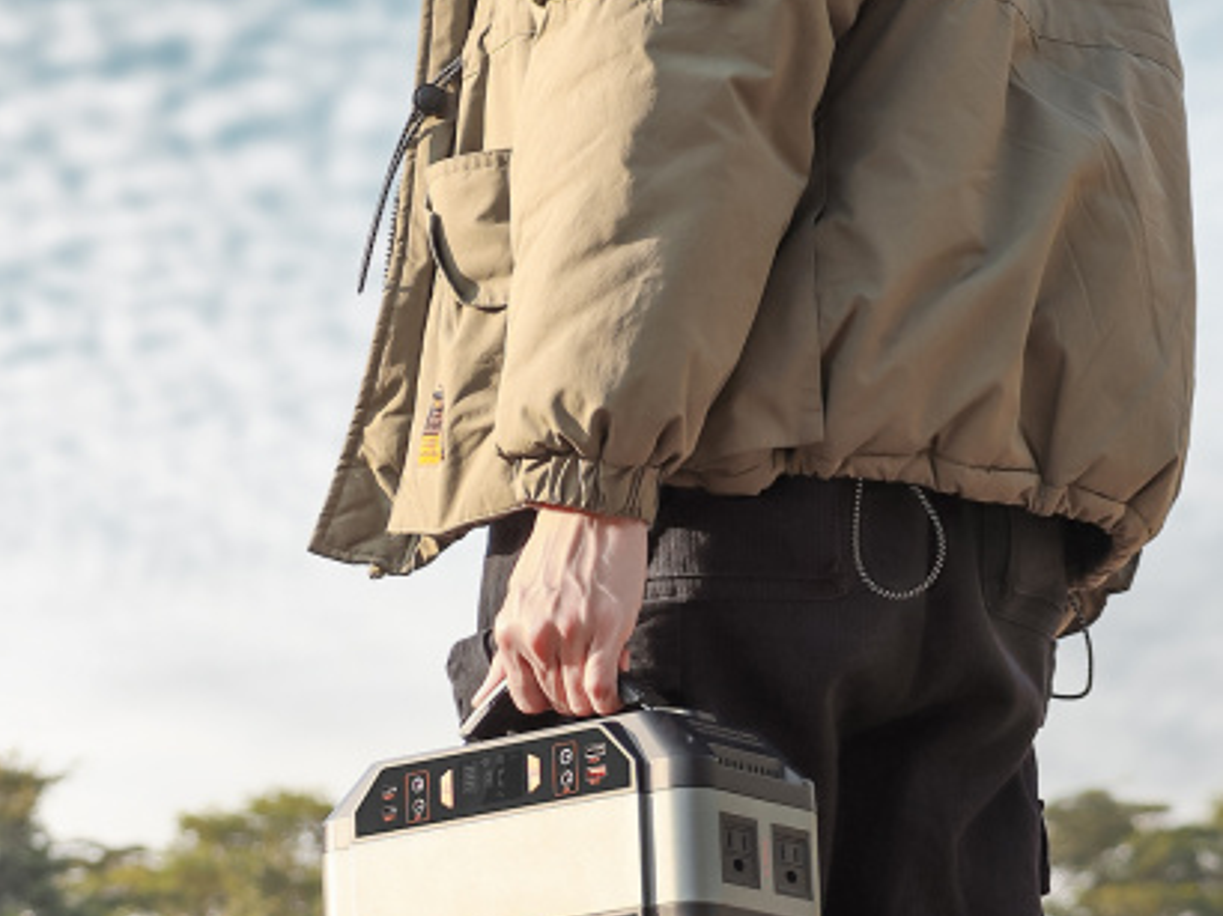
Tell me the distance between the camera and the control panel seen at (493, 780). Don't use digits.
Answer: one hundred seventy-five centimetres
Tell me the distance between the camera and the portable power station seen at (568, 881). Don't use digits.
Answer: one hundred seventy-one centimetres
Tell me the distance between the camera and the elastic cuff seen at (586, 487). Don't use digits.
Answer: one hundred seventy-six centimetres
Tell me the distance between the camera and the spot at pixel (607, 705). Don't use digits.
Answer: one hundred seventy-six centimetres
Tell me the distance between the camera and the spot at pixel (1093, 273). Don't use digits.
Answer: one hundred eighty-seven centimetres
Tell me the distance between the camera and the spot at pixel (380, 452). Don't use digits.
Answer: two hundred six centimetres
